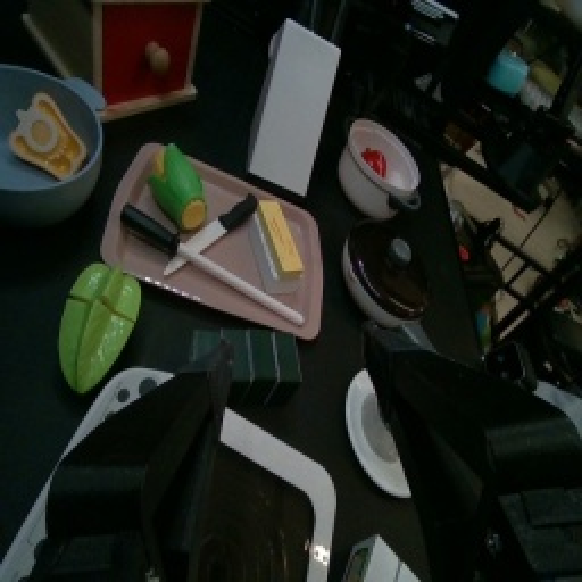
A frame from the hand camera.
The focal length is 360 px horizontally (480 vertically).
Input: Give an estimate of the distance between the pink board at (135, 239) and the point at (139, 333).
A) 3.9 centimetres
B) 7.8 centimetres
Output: B) 7.8 centimetres
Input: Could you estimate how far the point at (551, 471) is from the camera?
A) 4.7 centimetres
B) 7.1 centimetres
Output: B) 7.1 centimetres
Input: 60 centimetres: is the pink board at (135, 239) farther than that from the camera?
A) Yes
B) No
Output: B) No
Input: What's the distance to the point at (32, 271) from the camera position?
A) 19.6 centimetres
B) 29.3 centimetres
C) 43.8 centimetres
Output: B) 29.3 centimetres
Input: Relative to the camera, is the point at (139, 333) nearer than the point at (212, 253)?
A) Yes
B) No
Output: A) Yes
